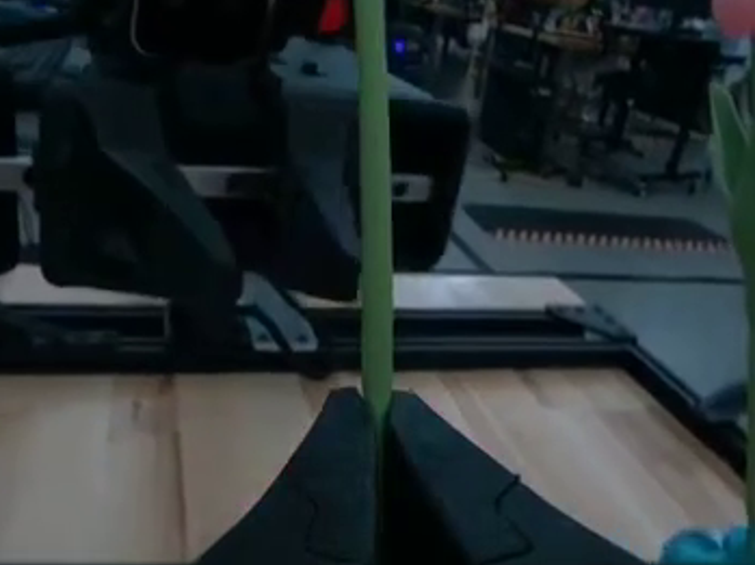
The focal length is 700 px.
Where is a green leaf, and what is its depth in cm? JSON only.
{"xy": [730, 133], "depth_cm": 26.2}
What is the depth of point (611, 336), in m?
0.61
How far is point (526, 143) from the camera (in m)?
4.45
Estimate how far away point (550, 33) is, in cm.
453.8
